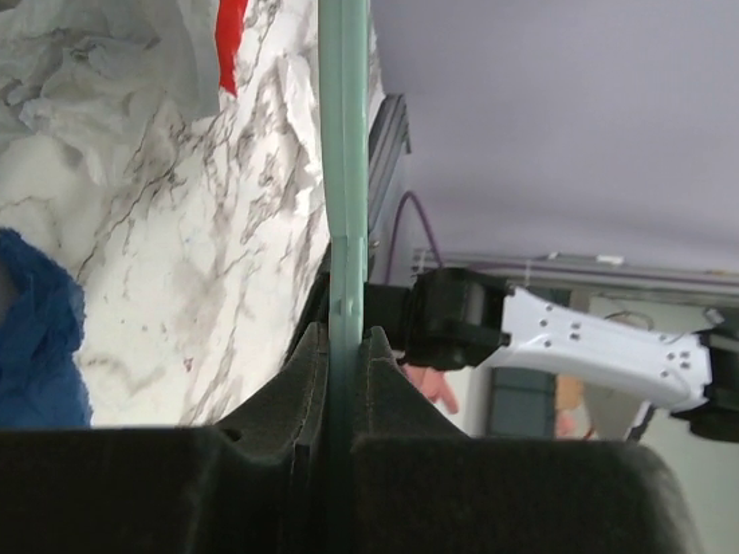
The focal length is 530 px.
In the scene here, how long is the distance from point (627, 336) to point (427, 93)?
1.214ft

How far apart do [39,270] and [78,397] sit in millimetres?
54

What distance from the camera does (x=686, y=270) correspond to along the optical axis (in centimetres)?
77.3

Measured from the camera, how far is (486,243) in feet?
2.722

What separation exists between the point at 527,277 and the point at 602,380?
36.0 cm

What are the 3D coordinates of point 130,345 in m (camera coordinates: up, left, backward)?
(-0.030, 0.104, -0.229)

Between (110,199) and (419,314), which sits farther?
(419,314)

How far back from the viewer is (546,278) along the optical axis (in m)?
0.800

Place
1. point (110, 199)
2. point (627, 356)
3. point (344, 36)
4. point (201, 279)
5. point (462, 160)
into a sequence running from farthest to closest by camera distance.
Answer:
1. point (462, 160)
2. point (627, 356)
3. point (201, 279)
4. point (110, 199)
5. point (344, 36)

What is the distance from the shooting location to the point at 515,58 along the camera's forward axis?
58.4 centimetres

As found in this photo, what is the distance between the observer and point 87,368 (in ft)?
0.674

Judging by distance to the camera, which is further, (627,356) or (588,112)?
(588,112)

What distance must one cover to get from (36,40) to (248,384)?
0.766ft

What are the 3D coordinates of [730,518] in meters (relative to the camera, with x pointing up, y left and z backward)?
(-1.015, -1.517, -2.187)

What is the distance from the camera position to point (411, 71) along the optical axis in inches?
24.67

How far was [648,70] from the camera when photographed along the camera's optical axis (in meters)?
0.560

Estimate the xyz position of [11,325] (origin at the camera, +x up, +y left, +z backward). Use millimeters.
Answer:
(-15, 114, -166)

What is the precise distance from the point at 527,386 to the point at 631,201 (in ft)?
6.267

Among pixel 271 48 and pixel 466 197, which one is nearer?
pixel 271 48

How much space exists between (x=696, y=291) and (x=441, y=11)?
545 millimetres

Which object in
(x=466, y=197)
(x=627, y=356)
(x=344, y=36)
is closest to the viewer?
(x=344, y=36)

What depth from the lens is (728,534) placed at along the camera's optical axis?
2162mm

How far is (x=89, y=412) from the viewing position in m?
0.204
